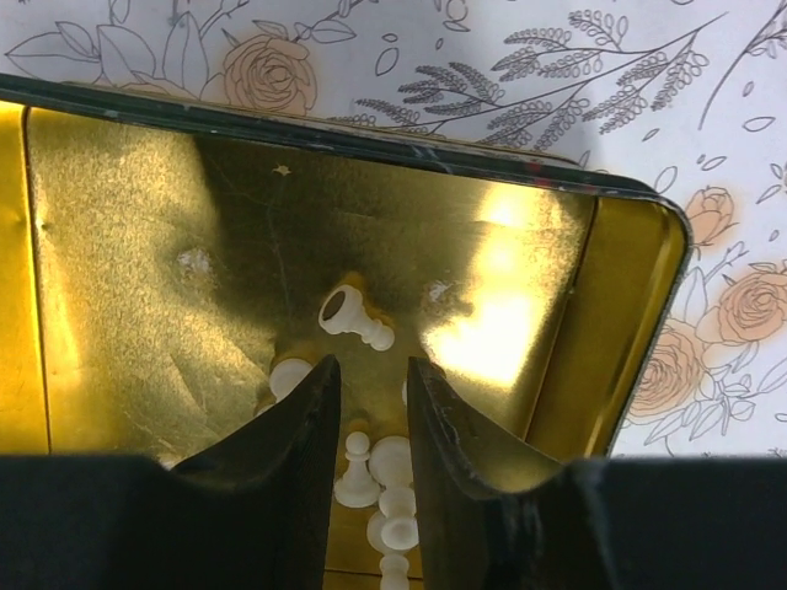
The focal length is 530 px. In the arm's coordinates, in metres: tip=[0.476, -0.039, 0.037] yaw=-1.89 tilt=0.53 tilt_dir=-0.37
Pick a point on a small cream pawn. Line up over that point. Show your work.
Small cream pawn: at (341, 314)
Going straight down, the gripper lands at: (373, 333)
Error right in the picture ≈ -0.010 m
Error up in the picture ≈ 0.008 m
Picture right, in the arm's axes = (cos(yaw), sin(yaw)) = (cos(-1.89), sin(-1.89)) = (-0.314, -0.949)
Picture up, in the arm's axes = (-sin(yaw), cos(yaw)) = (0.949, -0.314)
Move = error right × picture right + error up × picture up = -0.010 × (-0.314, -0.949) + 0.008 × (0.949, -0.314) = (0.011, 0.007) m
Target = tip + move = (0.476, -0.039) + (0.011, 0.007) = (0.487, -0.032) m
Distance to move = √(0.011² + 0.007²) = 0.013 m
Lined up already (within 0.02 m)? 0.013 < 0.02, so yes
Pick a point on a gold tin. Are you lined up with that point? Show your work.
Gold tin: at (132, 234)
Going straight down, the gripper lands at: (373, 333)
Error right in the picture ≈ -0.074 m
Error up in the picture ≈ 0.032 m
Picture right, in the arm's axes = (cos(yaw), sin(yaw)) = (cos(-1.89), sin(-1.89)) = (-0.314, -0.949)
Picture up, in the arm's axes = (-sin(yaw), cos(yaw)) = (0.949, -0.314)
Move = error right × picture right + error up × picture up = -0.074 × (-0.314, -0.949) + 0.032 × (0.949, -0.314) = (0.054, 0.060) m
Target = tip + move = (0.476, -0.039) + (0.054, 0.060) = (0.530, 0.021) m
Distance to move = √(0.054² + 0.060²) = 0.081 m
Lined up (within 0.02 m)? 0.081 ≥ 0.02, so no
